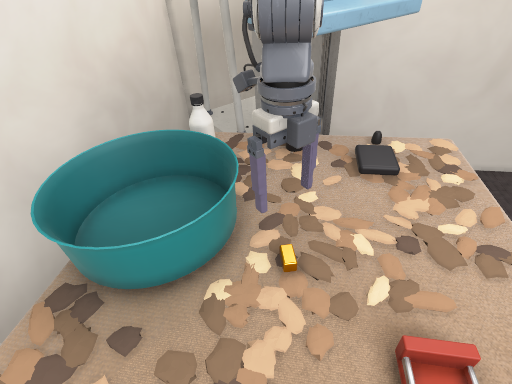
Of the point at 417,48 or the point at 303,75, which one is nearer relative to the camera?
the point at 303,75

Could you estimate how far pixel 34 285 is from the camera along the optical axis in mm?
939

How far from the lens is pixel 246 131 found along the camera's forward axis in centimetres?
125.2

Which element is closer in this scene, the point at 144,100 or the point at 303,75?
the point at 303,75

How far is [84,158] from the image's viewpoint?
65.0cm

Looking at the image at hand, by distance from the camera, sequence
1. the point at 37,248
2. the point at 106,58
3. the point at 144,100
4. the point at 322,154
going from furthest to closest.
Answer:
the point at 144,100, the point at 106,58, the point at 37,248, the point at 322,154

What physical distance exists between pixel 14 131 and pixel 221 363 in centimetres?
88.3

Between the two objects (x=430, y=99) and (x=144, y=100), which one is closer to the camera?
(x=144, y=100)

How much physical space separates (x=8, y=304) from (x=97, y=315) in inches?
23.78

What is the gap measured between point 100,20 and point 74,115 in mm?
417

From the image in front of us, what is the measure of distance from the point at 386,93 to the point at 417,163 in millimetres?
1169

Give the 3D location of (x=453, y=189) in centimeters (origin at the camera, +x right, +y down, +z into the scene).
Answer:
(46.6, -0.6, 69.0)

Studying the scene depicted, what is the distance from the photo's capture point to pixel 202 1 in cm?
162.1

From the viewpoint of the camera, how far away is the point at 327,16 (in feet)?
2.394

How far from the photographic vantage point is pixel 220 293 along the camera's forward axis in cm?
50.5

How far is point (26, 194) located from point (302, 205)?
83.8 cm

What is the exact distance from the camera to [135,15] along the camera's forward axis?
4.536ft

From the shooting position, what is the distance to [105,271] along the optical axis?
18.88 inches

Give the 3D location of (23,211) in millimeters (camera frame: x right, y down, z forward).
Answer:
(-705, 59, 887)

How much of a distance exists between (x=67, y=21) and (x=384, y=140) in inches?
44.43

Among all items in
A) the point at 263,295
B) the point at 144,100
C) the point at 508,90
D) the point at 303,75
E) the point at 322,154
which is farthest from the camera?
the point at 508,90

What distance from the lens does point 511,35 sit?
1491 mm

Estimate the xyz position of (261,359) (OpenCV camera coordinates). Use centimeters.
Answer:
(0.8, 24.0, 41.8)
